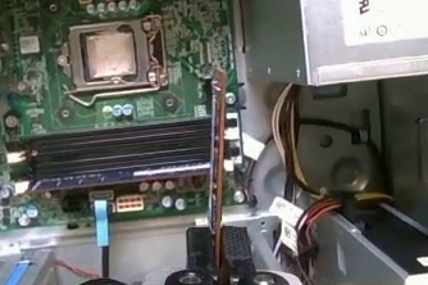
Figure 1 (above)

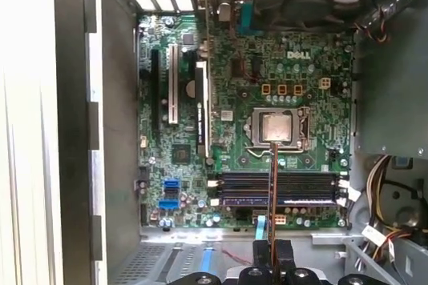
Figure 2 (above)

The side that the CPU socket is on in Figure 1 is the left.
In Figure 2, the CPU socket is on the right.
